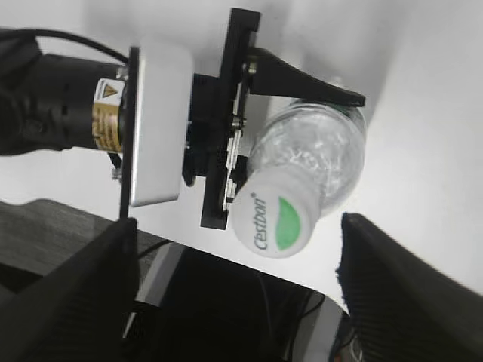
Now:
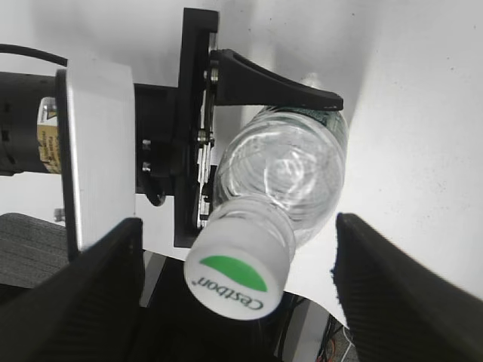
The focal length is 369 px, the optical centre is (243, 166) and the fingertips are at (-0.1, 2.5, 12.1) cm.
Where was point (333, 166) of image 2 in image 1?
[355, 151]
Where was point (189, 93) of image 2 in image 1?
[229, 82]
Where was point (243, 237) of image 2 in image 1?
[287, 182]
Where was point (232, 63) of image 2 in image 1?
[269, 58]
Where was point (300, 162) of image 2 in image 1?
[327, 144]
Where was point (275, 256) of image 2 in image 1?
[308, 201]
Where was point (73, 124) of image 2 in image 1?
[142, 91]
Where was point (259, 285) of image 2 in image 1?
[295, 225]
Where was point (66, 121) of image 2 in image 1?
[135, 88]
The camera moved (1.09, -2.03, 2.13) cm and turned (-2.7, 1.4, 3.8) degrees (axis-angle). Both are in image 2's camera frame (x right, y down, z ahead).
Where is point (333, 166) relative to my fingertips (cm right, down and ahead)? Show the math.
In image 1: (355, 151)
Lens distortion: small
Without the rotation = (355, 151) rotated by (2.7, -1.4, -3.8) degrees = (344, 127)
Disparity in y = 127 − 166 = -39 px
Pixels from centre = 127 − 166 = -39 px
Depth = (focal length × move down − pixels from centre × move ahead) / disparity = (369 × (-2.03) − (-39) × 2.13) / (-39) = (-749.07 − (-83.07)) / (-39) = -666 / (-39) = 17.1 cm
Right of the camera = (x − centre x) × depth / focal length = (333 − 243) × 17.1 / 369 = 4.2 cm
Down from the camera = (y − centre y) × depth / focal length = (166 − 166) × 17.1 / 369 = 0.0 cm
Offset = (right, down, depth) − fingertips = (4.2, 0.0, 17.1) − (-0.1, 2.5, 12.1) = (4.3, -2.5, 5.0) cm
Would closing now pinch that exact spot? no
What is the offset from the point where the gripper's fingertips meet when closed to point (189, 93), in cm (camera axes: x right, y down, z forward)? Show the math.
In image 1: (229, 82)
Lens distortion: small
Without the rotation = (229, 82) rotated by (2.7, -1.4, -3.8) degrees = (214, 65)
Disparity in y = 65 − 93 = -28 px
Pixels from centre = 65 − 166 = -101 px
Depth = (focal length × move down − pixels from centre × move ahead) / disparity = (369 × (-2.03) − (-101) × 2.13) / (-28) = (-749.07 − (-215.13)) / (-28) = -533.94 / (-28) = 19.1 cm
Right of the camera = (x − centre x) × depth / focal length = (189 − 243) × 19.1 / 369 = -2.8 cm
Down from the camera = (y − centre y) × depth / focal length = (93 − 166) × 19.1 / 369 = -3.8 cm
Offset = (right, down, depth) − fingertips = (-2.8, -3.8, 19.1) − (-0.1, 2.5, 12.1) = (-2.7, -6.3, 7.0) cm
Would closing now pinch that exact spot? no
